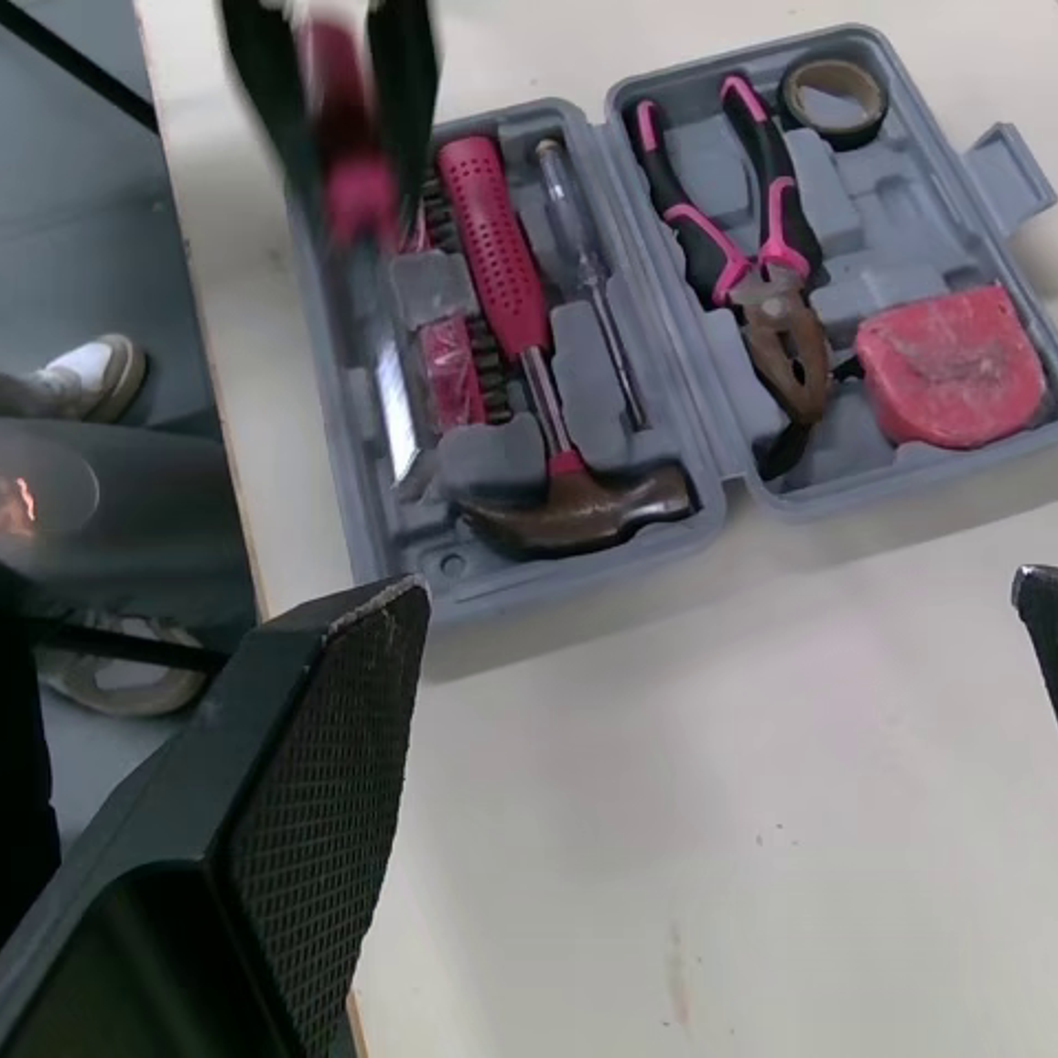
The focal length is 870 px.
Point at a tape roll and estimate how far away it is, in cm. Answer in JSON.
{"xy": [834, 98], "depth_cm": 35.2}
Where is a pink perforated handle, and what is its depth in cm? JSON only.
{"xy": [472, 166], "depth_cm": 33.7}
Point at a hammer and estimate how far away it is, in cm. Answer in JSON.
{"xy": [589, 512], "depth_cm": 28.0}
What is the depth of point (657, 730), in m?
0.27
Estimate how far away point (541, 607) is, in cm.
27.7
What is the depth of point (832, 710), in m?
0.27
